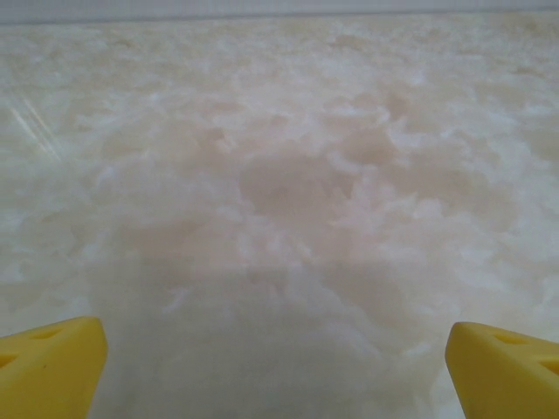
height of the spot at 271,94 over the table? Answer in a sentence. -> Relative to the table, the height of the spot at 271,94 is 0.000 m.
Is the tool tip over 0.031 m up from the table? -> Yep.
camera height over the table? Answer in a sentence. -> The lens's height over the table is 0.166 m.
